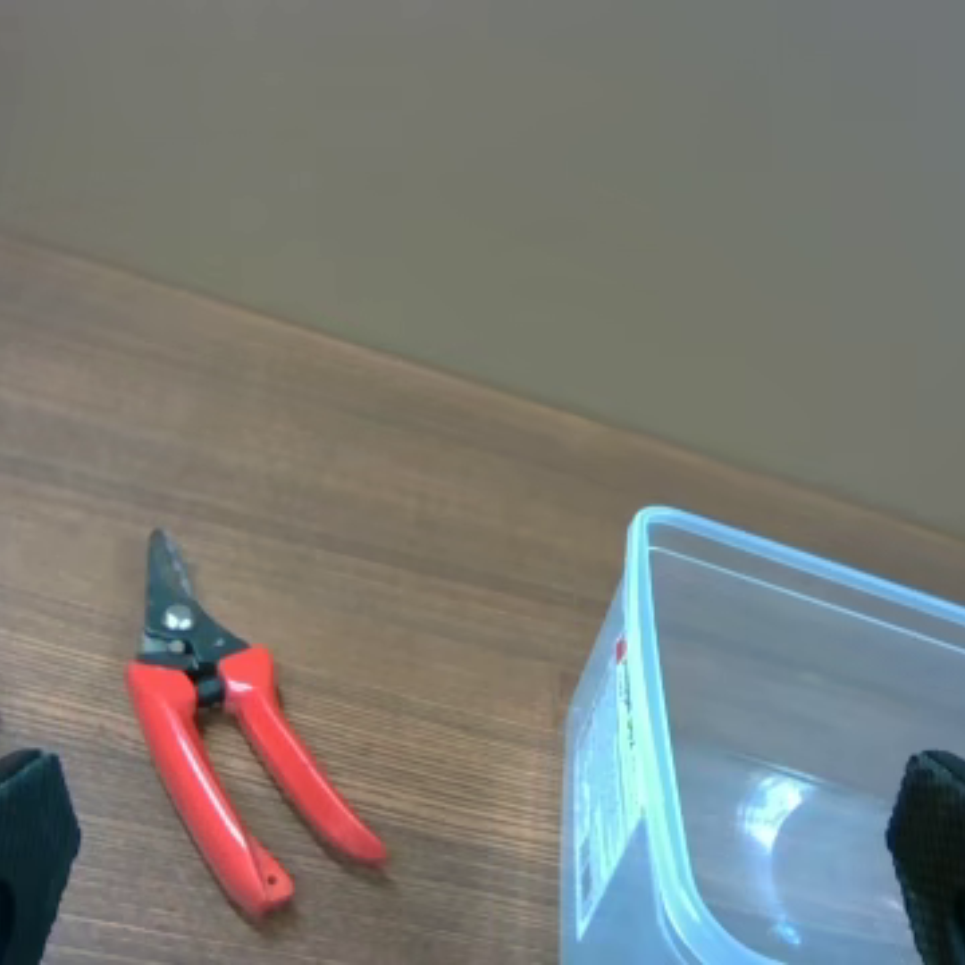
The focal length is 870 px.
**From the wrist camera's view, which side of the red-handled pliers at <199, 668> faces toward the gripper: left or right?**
right

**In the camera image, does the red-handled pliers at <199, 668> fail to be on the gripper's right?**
yes

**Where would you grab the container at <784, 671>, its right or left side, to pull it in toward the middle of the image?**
left

